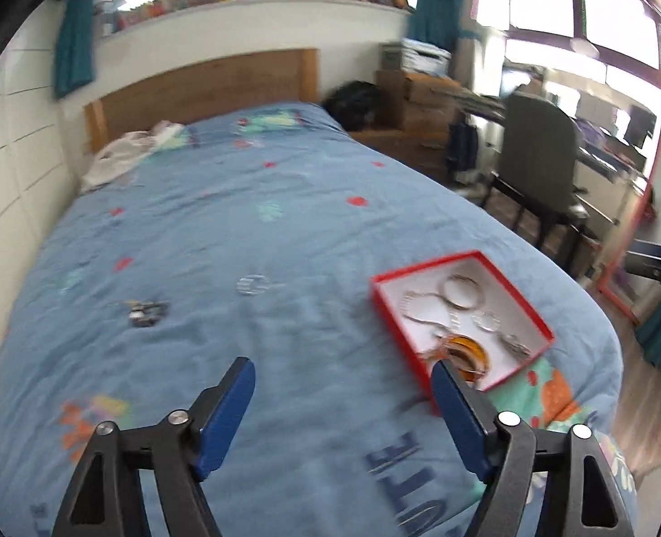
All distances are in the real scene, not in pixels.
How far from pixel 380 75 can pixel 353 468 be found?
84.25 inches

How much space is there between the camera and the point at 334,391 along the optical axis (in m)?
0.29

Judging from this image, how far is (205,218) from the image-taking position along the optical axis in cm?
58.9

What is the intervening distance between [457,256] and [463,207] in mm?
284

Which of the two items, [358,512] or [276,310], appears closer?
[358,512]

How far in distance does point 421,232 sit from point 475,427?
0.49 m

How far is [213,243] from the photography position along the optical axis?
20.06 inches

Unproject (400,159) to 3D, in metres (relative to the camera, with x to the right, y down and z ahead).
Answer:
(0.473, -0.752, 1.764)

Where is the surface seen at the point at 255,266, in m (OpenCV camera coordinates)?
(-0.126, -0.004, 0.453)

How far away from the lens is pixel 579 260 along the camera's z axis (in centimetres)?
106.5

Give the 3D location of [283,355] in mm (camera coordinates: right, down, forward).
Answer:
(-58, 105, 325)

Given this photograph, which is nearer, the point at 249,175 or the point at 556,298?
the point at 556,298

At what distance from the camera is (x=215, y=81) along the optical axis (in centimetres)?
131.7

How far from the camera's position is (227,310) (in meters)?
0.38

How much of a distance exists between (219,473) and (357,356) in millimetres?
212

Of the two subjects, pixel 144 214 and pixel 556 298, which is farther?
pixel 144 214

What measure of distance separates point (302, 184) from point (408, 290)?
44.6cm

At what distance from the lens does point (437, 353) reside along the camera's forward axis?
32.2cm

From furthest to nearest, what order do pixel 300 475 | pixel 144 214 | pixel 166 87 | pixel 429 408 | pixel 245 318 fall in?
pixel 166 87, pixel 144 214, pixel 245 318, pixel 429 408, pixel 300 475

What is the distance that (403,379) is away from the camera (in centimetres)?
29.7

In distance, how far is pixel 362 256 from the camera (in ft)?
1.55

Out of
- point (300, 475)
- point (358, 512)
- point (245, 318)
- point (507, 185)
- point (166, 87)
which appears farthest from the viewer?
point (166, 87)

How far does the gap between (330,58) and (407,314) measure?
6.173ft
